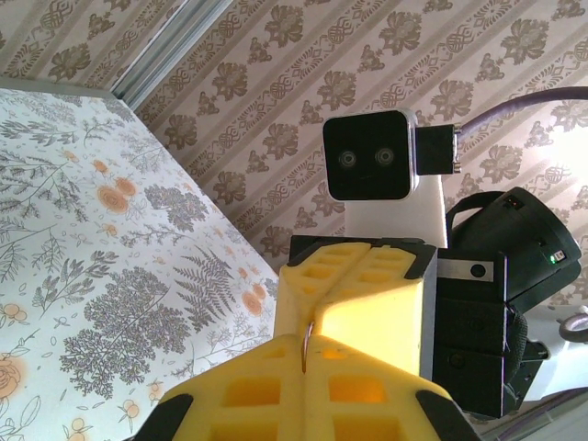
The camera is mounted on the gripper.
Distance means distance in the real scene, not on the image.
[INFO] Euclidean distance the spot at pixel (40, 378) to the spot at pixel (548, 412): 77 centimeters
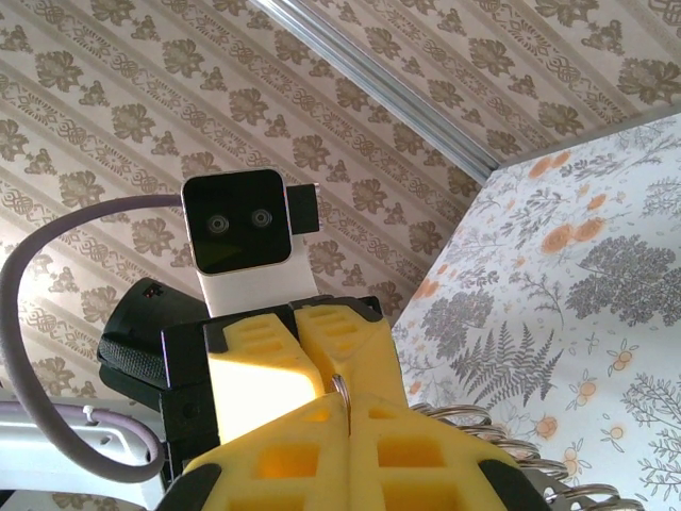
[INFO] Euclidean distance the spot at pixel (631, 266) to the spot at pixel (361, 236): 49 centimeters
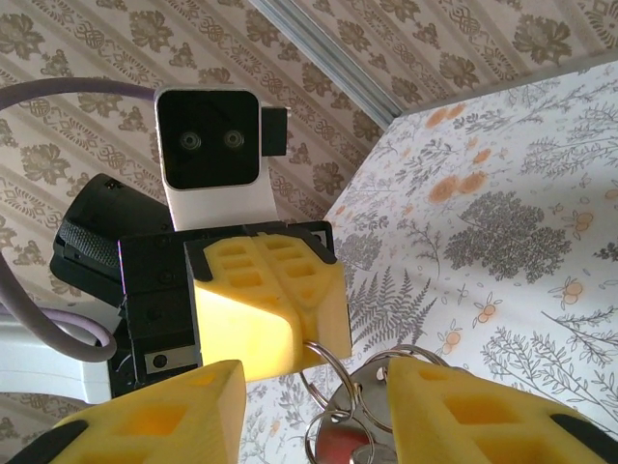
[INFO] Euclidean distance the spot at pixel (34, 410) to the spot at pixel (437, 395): 83 centimeters
